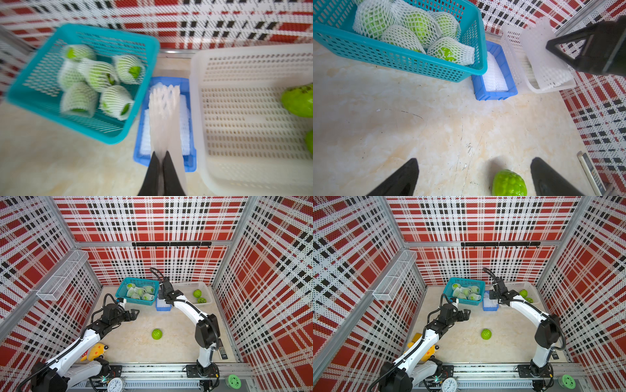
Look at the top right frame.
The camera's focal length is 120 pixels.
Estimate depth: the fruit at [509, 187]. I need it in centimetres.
23.9cm
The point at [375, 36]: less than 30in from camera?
Yes
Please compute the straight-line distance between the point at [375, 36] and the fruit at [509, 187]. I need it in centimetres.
41.2cm
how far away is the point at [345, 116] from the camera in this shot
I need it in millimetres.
227mm
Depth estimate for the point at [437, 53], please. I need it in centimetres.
30.2cm
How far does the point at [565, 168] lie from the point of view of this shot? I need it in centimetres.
41.7cm
